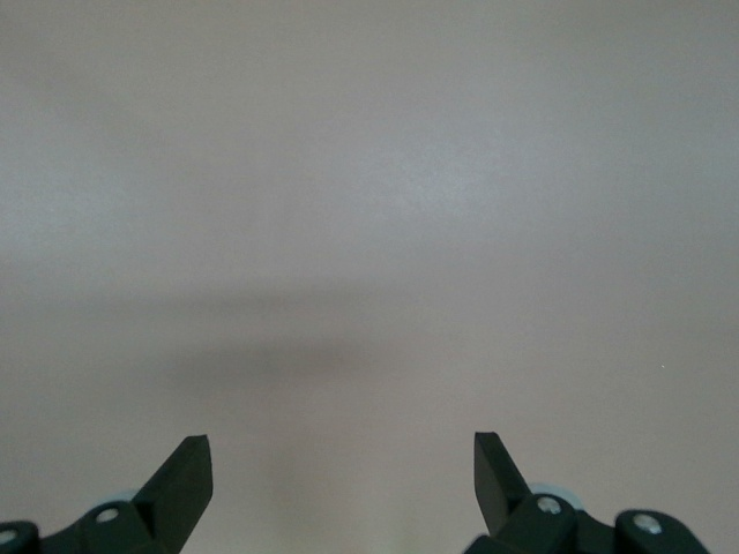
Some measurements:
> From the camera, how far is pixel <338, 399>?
About 25.5 inches.
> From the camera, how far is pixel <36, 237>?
About 24.6 inches.
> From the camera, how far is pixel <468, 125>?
About 23.4 inches.
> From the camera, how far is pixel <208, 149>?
About 23.8 inches.
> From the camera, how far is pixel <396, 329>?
About 24.9 inches.
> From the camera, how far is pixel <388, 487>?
About 26.1 inches.
